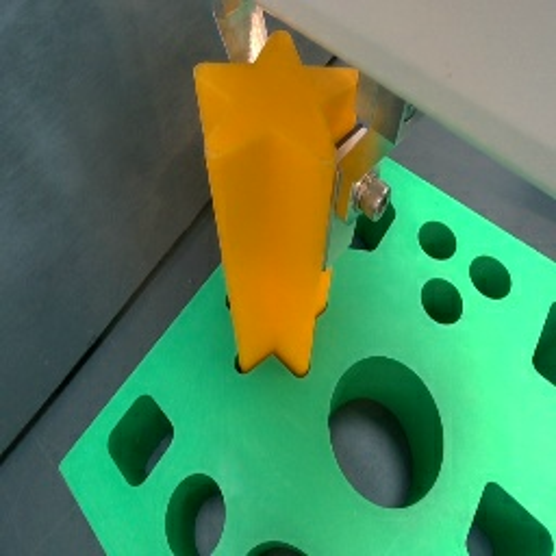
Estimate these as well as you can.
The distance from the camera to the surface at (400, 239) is 20 centimetres.
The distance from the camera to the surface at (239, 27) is 12 centimetres.
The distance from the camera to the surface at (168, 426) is 21 centimetres.
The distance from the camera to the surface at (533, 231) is 26 centimetres.
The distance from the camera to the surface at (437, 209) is 21 centimetres.
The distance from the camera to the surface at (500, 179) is 28 centimetres.
